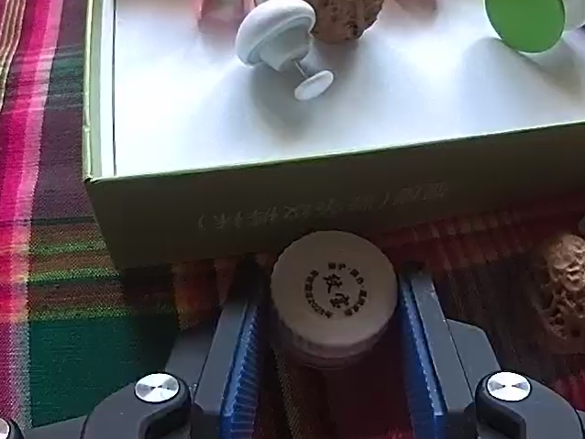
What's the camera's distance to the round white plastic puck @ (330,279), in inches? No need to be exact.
Close to 4 in.
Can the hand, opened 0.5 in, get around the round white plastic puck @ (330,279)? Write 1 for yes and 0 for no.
0
